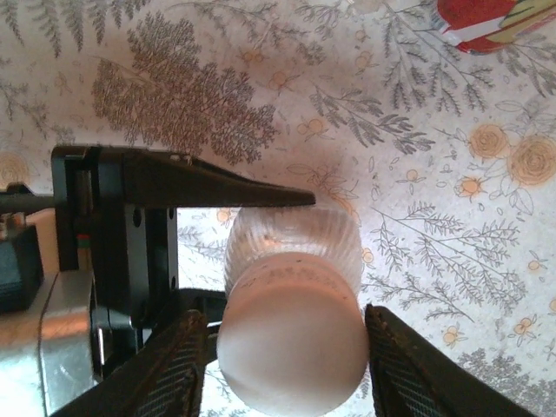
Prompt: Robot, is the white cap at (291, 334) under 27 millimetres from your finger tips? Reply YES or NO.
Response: YES.

